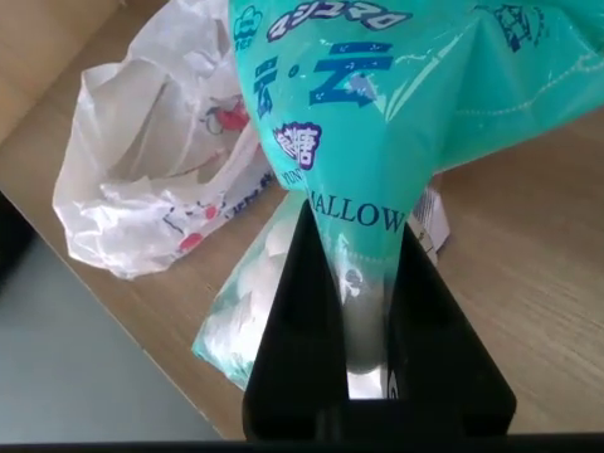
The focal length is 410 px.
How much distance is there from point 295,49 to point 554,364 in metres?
0.277

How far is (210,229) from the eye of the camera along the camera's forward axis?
39.2cm

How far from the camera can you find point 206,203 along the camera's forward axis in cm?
34.9

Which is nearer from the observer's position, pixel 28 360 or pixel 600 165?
pixel 600 165

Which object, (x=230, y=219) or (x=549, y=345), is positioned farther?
(x=230, y=219)

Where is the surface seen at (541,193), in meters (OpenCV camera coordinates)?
(0.188, -0.026, 0.315)

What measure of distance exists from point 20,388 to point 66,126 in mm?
1308

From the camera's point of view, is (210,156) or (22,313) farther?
(22,313)

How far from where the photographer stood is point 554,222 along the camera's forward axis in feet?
0.996

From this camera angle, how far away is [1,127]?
62.3 centimetres

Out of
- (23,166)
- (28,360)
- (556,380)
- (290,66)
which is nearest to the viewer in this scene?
(290,66)

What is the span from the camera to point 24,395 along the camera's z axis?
1.445 meters

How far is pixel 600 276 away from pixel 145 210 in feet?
1.144

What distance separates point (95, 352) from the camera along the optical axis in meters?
1.395

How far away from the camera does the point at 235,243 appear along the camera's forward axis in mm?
401

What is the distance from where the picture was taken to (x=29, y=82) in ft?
2.027

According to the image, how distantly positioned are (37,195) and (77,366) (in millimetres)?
1072

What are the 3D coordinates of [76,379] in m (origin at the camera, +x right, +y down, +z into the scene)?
(-0.750, 0.509, 1.385)

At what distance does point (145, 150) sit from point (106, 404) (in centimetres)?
111.6

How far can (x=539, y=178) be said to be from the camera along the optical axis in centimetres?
32.0

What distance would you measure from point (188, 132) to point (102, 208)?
14.4 cm

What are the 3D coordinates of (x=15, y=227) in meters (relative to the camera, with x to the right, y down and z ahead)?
(-1.116, 0.002, 1.629)

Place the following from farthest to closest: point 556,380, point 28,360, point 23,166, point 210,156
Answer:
point 28,360, point 23,166, point 210,156, point 556,380
